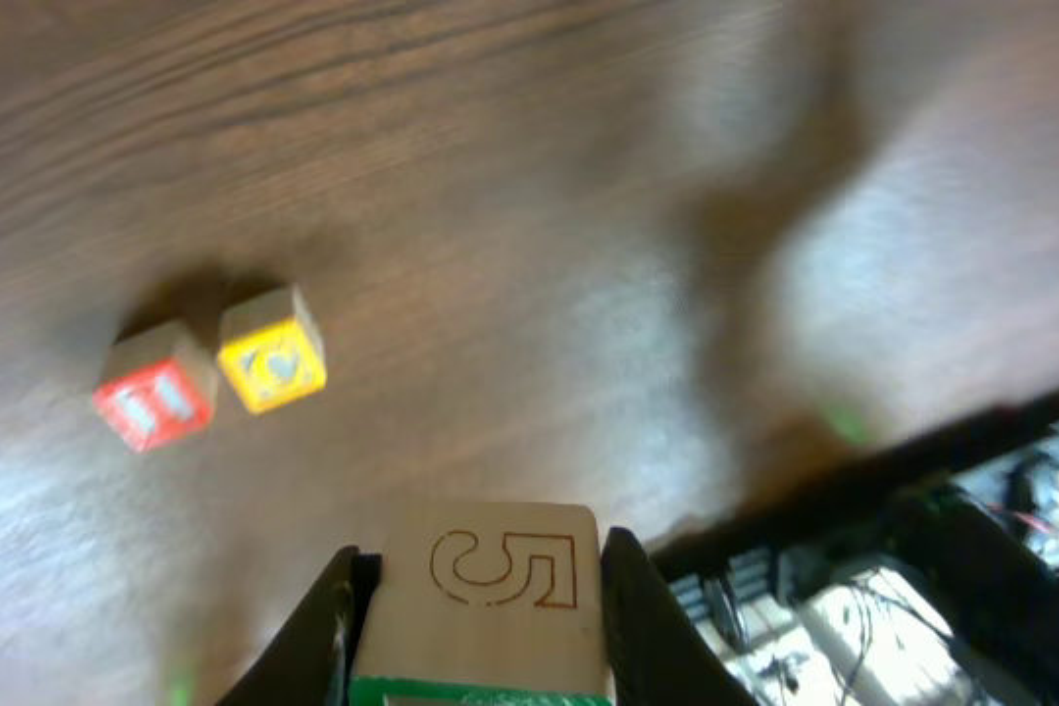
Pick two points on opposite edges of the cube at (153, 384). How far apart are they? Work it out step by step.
Actual size ≈ 4.1 cm
Opposite edges: (135, 335), (174, 438)
Apparent size = √((174 − 135)² + (438 − 335)²) = 110 px
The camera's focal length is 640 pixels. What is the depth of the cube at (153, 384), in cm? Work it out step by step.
Depth = focal length × actual size ÷ apparent size = 640 × 4.1 ÷ 110 = 23.9 cm
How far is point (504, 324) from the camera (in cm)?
27.7
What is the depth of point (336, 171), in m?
0.22
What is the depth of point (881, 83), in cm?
25.8
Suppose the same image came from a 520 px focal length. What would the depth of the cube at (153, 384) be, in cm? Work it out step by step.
Depth = focal length × actual size ÷ apparent size = 520 × 4.1 ÷ 110 = 19.4 cm
